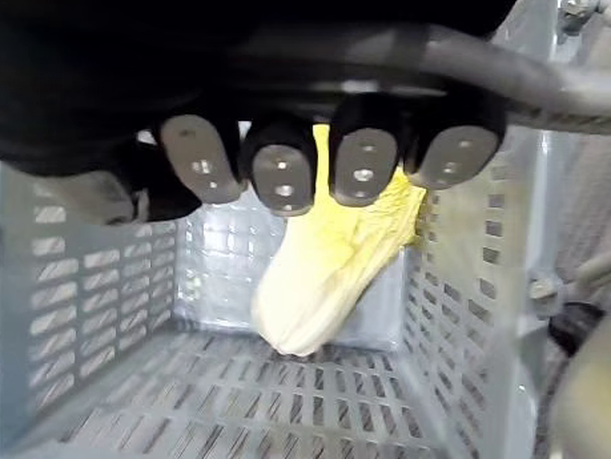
Give the depth of the spot at <216, 178> relative to the camera. (in millimetres) A rough figure will do. Leave out the unit.
90
Give the depth of the spot at <333, 135> relative to the camera. (in millimetres) A rough figure will do. Leave out the unit.
83
Give the depth of the spot at <329, 414> relative to the camera. (in millimetres) A rough figure will do. Leave out the unit.
261
Give the depth of the spot at <402, 406> relative to the camera. (in millimetres) A rough figure will do. Leave out the unit.
274
